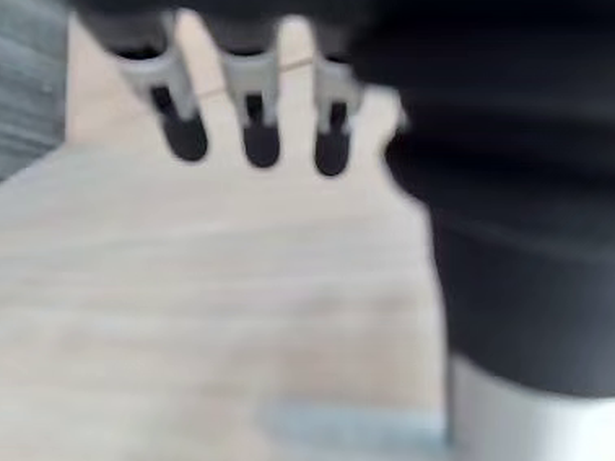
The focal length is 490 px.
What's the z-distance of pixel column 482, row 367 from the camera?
about 6.1 cm
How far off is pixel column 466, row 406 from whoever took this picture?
about 6.5 cm
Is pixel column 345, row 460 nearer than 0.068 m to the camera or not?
no
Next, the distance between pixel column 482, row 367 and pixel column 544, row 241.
about 2.2 cm
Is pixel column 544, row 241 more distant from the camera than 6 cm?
no
